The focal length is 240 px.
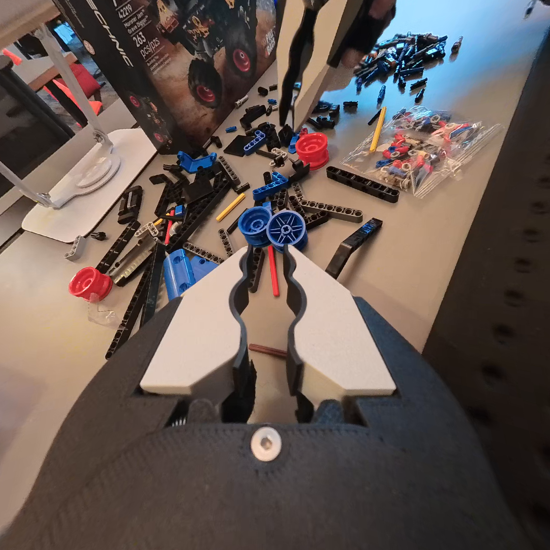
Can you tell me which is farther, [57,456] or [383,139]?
[383,139]

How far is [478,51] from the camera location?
26.8 cm

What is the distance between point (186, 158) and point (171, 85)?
0.074 metres

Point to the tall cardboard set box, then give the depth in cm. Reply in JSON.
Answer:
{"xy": [178, 55], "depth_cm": 26.5}

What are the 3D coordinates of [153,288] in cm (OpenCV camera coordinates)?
(-10.7, 1.2, 21.2)

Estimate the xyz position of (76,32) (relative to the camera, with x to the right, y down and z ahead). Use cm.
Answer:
(-19.7, -24.1, 23.6)

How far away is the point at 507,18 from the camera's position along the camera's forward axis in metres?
0.282

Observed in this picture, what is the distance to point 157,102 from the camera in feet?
0.887

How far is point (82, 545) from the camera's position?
0.122ft

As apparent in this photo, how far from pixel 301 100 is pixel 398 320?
0.223 meters

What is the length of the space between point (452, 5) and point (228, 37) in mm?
299

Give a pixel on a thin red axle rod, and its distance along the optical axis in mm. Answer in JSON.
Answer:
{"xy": [273, 274], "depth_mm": 194}

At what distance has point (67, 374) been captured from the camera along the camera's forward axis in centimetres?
20.4

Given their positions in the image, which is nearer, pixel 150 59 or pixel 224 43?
pixel 150 59

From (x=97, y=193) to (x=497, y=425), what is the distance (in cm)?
45.0

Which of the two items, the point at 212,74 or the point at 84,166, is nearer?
the point at 212,74

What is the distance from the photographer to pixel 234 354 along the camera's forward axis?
72 mm

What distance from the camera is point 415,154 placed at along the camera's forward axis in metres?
0.212

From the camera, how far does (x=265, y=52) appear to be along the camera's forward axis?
14.73 inches
